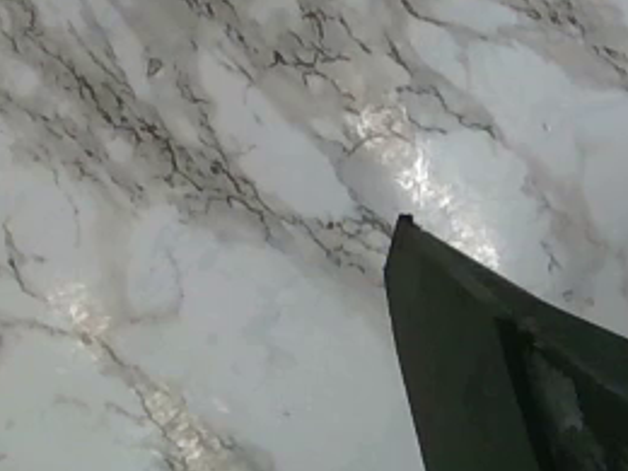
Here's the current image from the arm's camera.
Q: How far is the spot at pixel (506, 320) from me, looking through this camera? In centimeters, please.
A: around 10.9cm
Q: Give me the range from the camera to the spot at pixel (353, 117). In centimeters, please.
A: around 33.4cm
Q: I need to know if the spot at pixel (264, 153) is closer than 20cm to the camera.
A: no
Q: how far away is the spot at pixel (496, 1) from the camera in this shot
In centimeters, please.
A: around 32.9cm
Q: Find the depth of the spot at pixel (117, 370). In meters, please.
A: around 0.347m
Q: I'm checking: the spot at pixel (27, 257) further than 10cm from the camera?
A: yes
